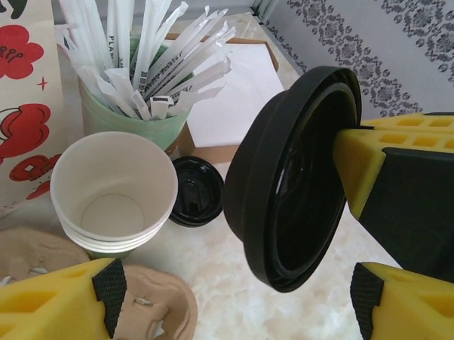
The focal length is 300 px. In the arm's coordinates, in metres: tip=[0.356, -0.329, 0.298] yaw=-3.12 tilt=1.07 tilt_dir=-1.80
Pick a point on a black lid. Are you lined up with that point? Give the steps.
Black lid: at (198, 205)
Spot straight below the gripper: (128, 328)
Offset right in the picture ≈ 0.057 m
Offset up in the picture ≈ 0.141 m
Picture right, in the arm's axes = (cos(yaw), sin(yaw)) = (cos(-3.12), sin(-3.12)) = (-1.000, -0.022)
Picture up, in the arm's axes = (-sin(yaw), cos(yaw)) = (0.022, -1.000)
Move = offset right × picture right + offset up × picture up = 0.057 × (-1.000, -0.022) + 0.141 × (0.022, -1.000) = (-0.054, -0.142) m
Goal = tip + move = (0.356, -0.329) + (-0.054, -0.142) = (0.302, -0.471) m
Distance to move = √((-0.054)² + (-0.142)²) = 0.152 m
Lined up (within 0.02 m)? 0.152 ≥ 0.02, so no
